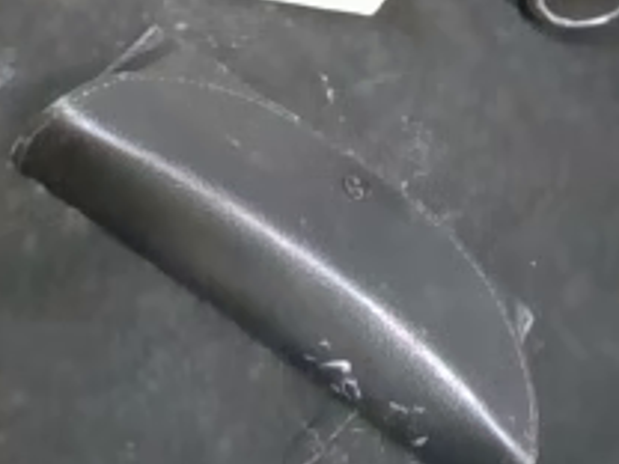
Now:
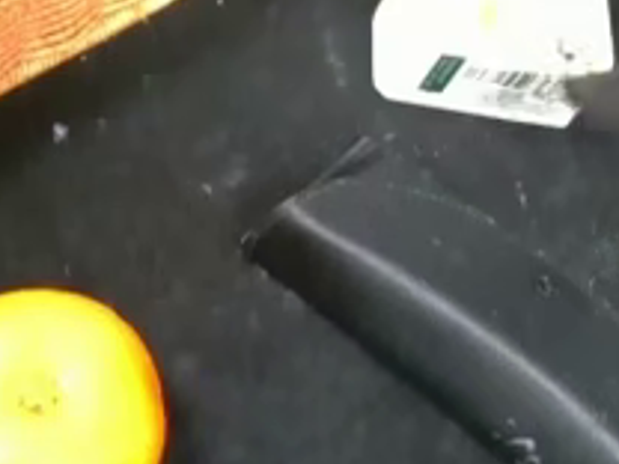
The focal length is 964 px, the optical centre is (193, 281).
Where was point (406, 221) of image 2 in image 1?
[200, 120]
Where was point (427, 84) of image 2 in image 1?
out of view
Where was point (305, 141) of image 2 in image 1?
[84, 31]
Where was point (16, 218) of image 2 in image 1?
out of view
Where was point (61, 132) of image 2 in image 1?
out of view
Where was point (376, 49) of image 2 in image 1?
out of view
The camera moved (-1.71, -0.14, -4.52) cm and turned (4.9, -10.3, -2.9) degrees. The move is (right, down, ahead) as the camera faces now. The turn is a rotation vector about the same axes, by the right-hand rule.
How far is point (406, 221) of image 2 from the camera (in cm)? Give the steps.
In image 1: (200, 120)
Lens distortion: small
Corrected for the turn = (200, 120) rotated by (-4.9, 10.3, 2.9) degrees = (381, 207)
Disparity in x = 381 - 406 = -25 px
Pixels from centre = 381 - 193 = 188 px
Depth = (focal length · move right - pixels from centre · move ahead) / disparity = (964 · (-1.71) - 188 · (-4.52)) / (-25) = (-1648.44 - (-849.76)) / (-25) = -798.68 / (-25) = 31.9 cm
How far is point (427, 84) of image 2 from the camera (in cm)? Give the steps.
In image 1: out of view, so can't triangulate
Estimated depth ≈ 36.5 cm
